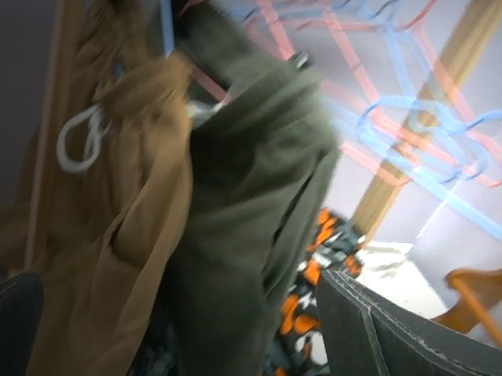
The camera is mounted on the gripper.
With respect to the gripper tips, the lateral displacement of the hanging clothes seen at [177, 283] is 20mm to the left.
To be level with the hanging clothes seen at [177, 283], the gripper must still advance 198mm.
